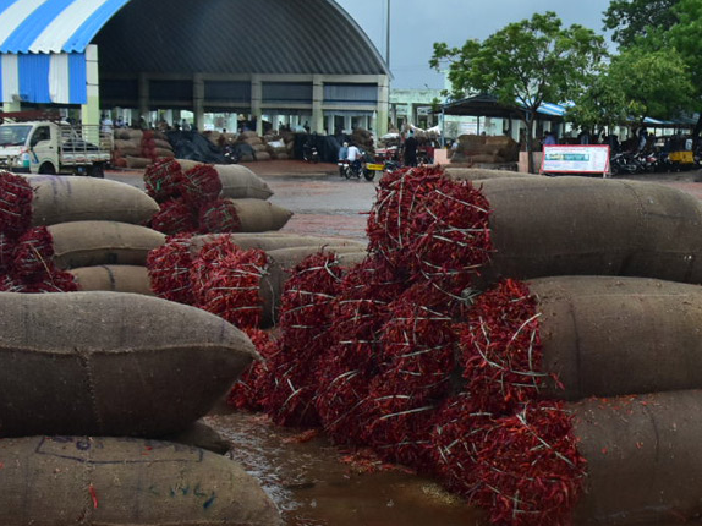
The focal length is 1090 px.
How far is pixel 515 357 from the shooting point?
191 inches

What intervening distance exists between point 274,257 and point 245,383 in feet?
3.58

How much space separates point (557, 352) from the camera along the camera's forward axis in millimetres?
4944

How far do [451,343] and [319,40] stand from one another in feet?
145

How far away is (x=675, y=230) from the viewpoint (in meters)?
5.62

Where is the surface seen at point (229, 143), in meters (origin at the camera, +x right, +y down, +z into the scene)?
(-4.79, -4.72, 44.56)

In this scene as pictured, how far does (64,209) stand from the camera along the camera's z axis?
9009 mm

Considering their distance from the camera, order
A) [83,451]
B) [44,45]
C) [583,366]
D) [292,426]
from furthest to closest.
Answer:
[44,45] > [292,426] > [583,366] > [83,451]

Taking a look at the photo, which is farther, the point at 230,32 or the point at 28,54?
the point at 230,32

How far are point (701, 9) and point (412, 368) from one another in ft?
149

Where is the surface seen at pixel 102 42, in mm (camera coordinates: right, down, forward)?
(-11192, -9957, 51460)

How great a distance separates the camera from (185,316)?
14.7 ft

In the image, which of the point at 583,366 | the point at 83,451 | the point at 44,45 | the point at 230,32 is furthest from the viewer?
the point at 230,32

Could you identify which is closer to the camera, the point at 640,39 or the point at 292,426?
the point at 292,426

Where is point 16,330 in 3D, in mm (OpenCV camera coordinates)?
(-1242, 258, 4201)

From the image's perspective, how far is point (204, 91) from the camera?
172 feet

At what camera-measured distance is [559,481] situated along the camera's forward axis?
4604 millimetres

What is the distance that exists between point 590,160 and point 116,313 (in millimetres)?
26126

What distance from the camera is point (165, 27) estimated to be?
161 feet

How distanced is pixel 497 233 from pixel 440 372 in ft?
2.42

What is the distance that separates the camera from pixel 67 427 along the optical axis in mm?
4279

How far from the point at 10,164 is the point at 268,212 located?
74.1 feet
